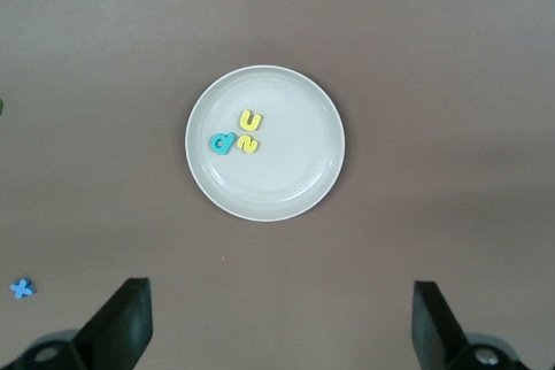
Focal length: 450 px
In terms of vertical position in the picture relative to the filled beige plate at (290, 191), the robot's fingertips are further down.
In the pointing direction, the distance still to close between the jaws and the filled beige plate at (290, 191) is 16 in.
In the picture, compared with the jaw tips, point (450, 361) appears lower.
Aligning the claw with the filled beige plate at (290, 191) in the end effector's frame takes 1 in left and 3 in down.
